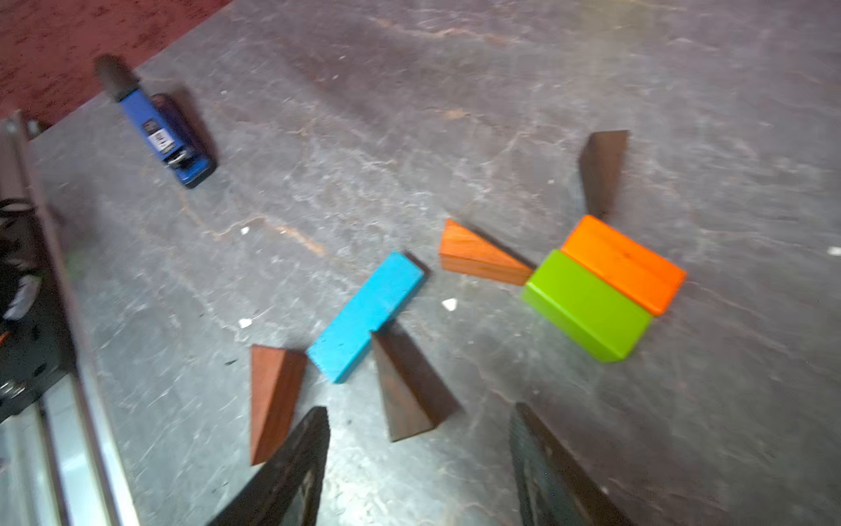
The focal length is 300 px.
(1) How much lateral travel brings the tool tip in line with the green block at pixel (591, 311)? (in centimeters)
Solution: Estimate: 9.8 cm right.
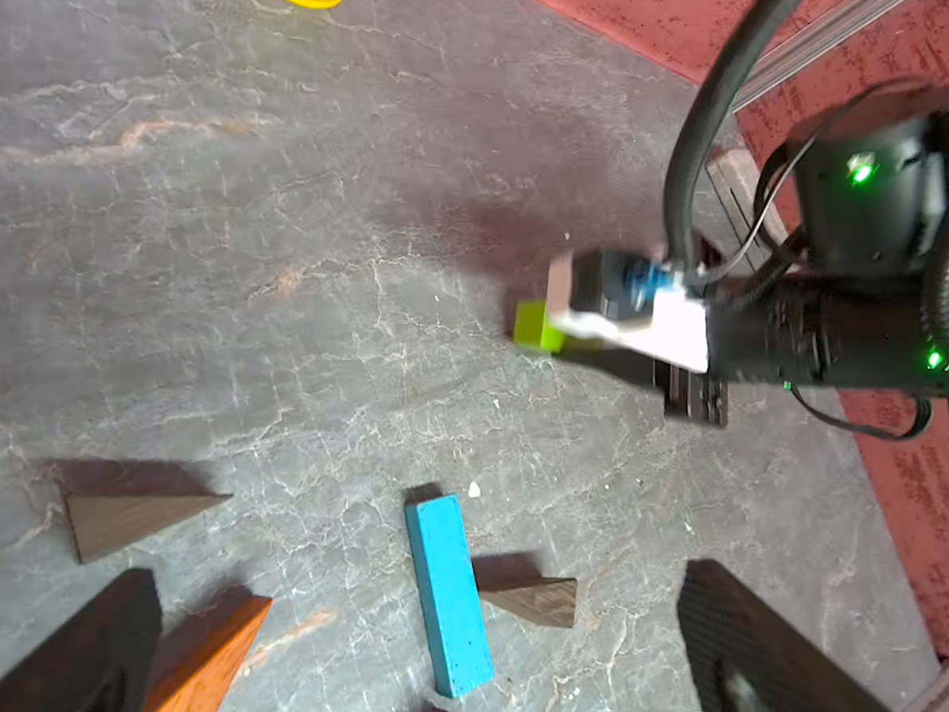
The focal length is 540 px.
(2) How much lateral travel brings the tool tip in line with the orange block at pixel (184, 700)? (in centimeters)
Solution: Estimate: 9.0 cm left.
